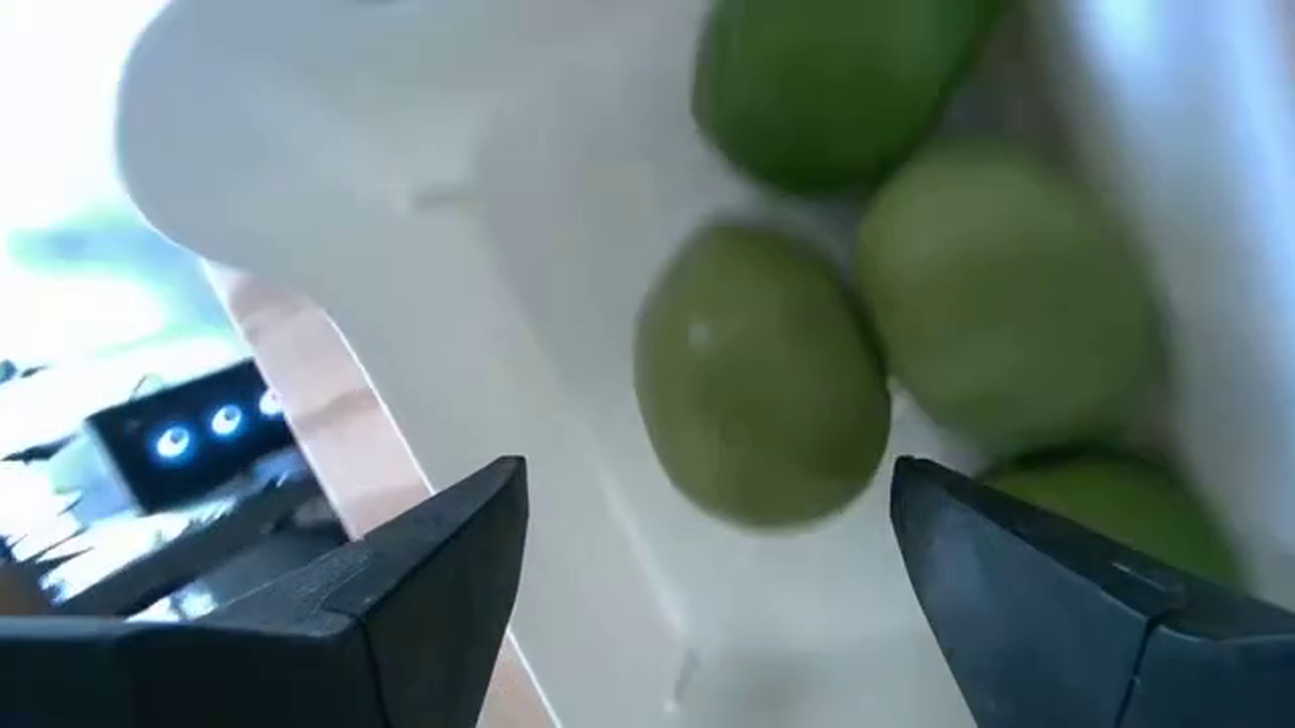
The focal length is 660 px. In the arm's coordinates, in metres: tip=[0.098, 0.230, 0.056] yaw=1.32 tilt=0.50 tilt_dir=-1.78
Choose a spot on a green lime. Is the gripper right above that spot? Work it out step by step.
Green lime: pixel (759, 375)
Going straight down, the gripper lands at: (744, 451)
Error right in the picture ≈ 0.001 m
Error up in the picture ≈ 0.015 m
Picture right, in the arm's axes = (cos(yaw), sin(yaw)) = (cos(1.32), sin(1.32)) = (0.248, 0.969)
Picture up, in the arm's axes = (-sin(yaw), cos(yaw)) = (-0.969, 0.248)
Move = error right · picture right + error up · picture up = 0.001 · (0.248, 0.969) + 0.015 · (-0.969, 0.248) = (-0.014, 0.005) m
Goal = tip + move = (0.098, 0.230) + (-0.014, 0.005) = (0.084, 0.235) m
Distance to move = √((-0.014)² + 0.005²) = 0.015 m
Lined up (within 0.02 m)? 0.015 < 0.02, so yes
